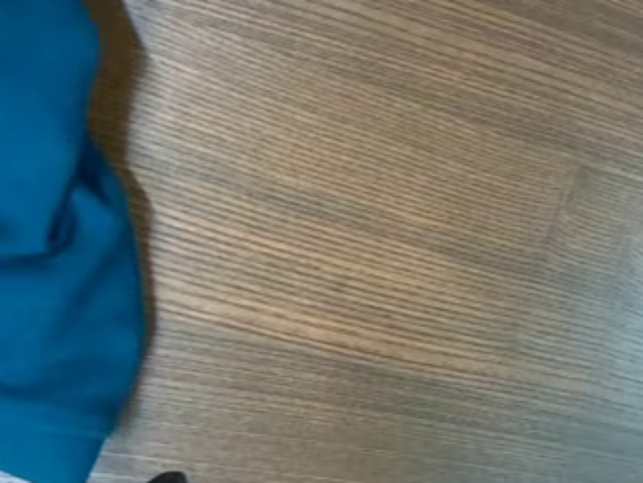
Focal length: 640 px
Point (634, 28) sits 0.236 meters from the camera.
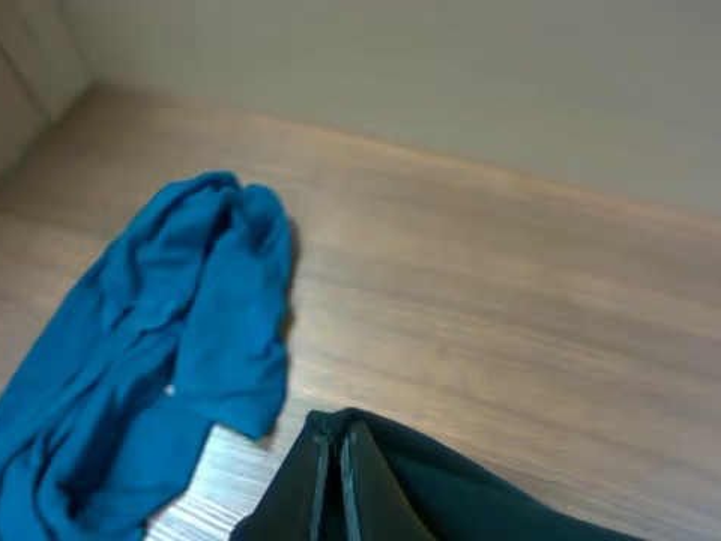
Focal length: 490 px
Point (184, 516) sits 0.436 meters from the camera.
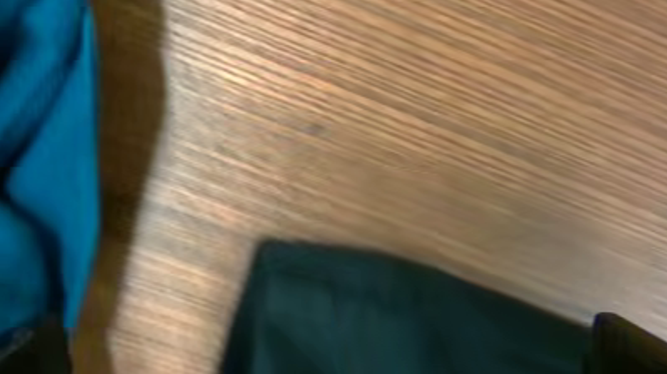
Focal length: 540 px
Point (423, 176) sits 0.175 meters from the camera.
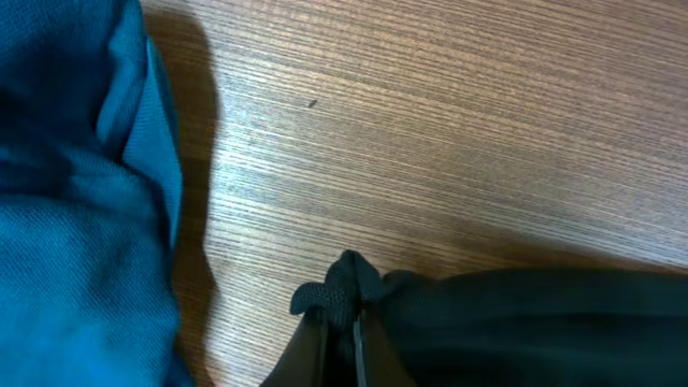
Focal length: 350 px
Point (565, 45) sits 0.168 meters from the camera.
